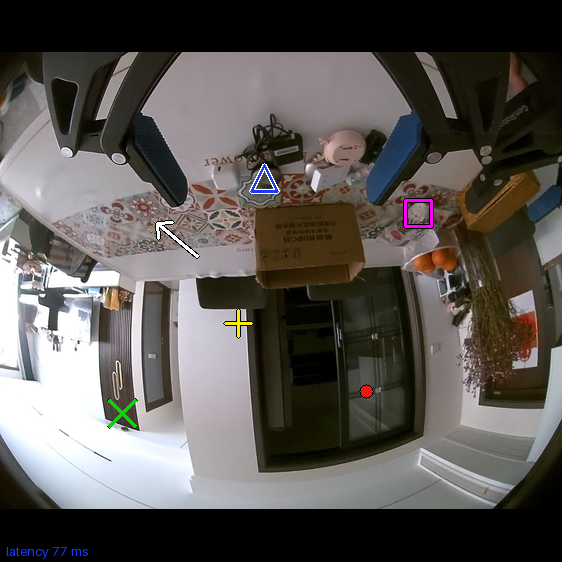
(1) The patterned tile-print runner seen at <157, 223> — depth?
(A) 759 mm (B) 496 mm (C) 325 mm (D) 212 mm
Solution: (B) 496 mm
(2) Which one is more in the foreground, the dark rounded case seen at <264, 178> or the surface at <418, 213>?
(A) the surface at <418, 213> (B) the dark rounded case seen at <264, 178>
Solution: (B) the dark rounded case seen at <264, 178>
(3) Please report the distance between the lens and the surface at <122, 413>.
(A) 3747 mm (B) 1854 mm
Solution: (B) 1854 mm
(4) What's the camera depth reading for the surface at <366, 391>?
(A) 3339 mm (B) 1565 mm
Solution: (B) 1565 mm
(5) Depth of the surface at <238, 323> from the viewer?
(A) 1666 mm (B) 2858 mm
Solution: (A) 1666 mm
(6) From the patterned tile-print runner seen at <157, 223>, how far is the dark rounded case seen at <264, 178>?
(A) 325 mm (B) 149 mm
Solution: (A) 325 mm
